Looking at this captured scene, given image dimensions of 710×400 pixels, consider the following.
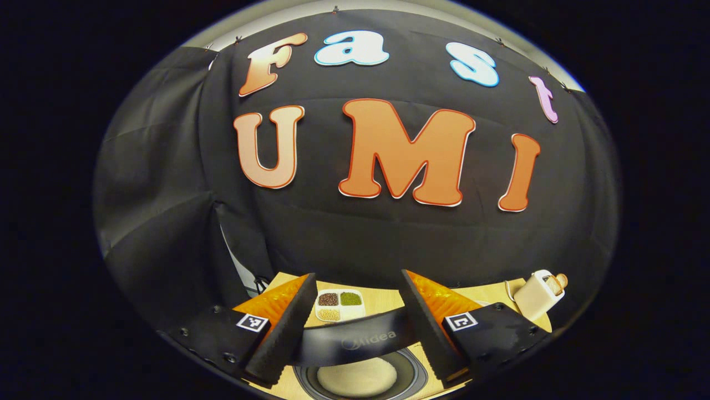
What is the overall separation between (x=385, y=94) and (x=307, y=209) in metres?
0.465

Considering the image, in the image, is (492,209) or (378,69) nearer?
(378,69)

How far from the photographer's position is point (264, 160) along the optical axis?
1.756 ft

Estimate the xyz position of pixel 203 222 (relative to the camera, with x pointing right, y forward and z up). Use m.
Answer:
(-0.681, 0.577, -0.100)

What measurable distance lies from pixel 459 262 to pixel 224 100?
1.203m

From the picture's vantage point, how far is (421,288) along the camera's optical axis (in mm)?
114

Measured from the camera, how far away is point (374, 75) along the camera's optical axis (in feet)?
1.222

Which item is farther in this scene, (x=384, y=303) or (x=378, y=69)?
(x=384, y=303)

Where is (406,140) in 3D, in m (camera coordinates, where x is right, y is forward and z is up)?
(0.134, 0.424, 0.184)

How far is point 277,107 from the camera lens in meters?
0.443

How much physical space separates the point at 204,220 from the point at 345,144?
28.32 inches

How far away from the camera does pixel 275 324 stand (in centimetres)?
6.8

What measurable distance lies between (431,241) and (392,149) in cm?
35.1

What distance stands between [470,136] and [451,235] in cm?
35.3

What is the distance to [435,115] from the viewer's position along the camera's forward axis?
0.385 metres

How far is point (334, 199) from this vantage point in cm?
53.2

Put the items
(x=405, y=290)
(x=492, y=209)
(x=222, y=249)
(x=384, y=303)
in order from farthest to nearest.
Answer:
(x=222, y=249) > (x=384, y=303) > (x=492, y=209) > (x=405, y=290)

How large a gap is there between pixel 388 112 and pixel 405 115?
4.6cm

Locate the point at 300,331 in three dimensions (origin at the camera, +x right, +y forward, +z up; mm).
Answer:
(-38, 87, -101)

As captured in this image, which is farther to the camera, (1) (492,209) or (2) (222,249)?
(2) (222,249)

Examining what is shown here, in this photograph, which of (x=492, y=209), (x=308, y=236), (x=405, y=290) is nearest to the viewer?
(x=405, y=290)

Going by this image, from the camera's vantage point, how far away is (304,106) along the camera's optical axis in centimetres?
43.2

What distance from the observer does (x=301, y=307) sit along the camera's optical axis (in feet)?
0.335
